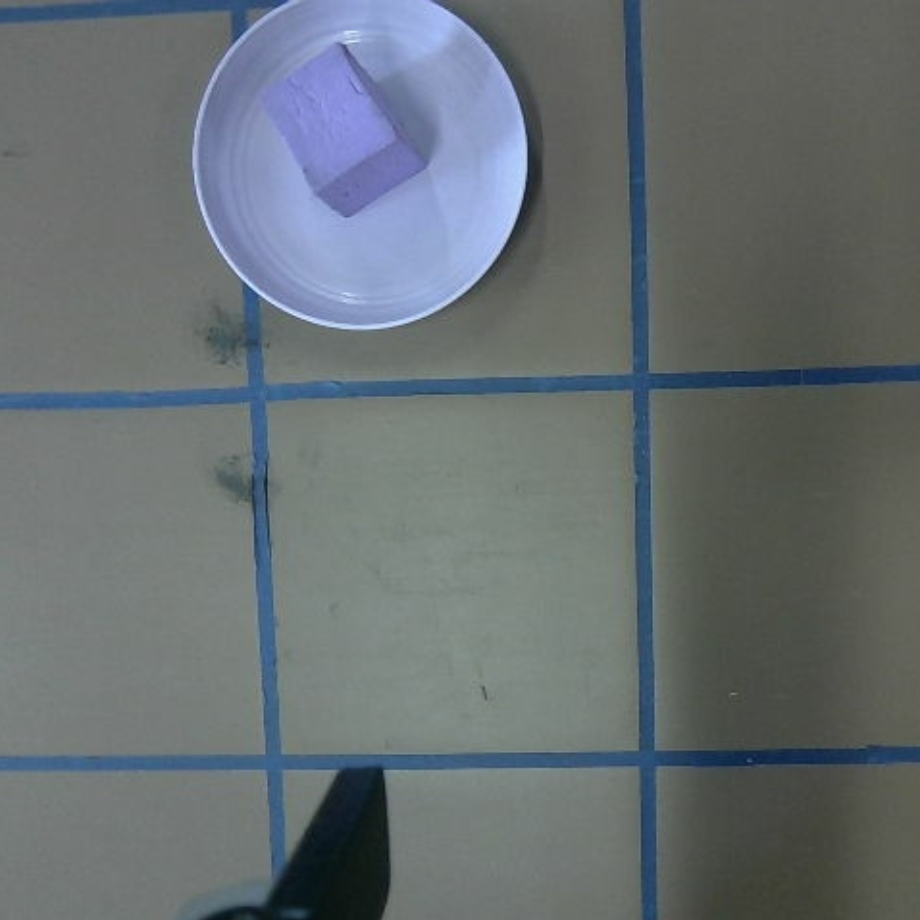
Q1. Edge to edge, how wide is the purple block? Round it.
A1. 6 centimetres

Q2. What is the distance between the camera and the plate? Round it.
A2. 55 centimetres

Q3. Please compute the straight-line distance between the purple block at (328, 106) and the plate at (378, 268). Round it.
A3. 10 centimetres

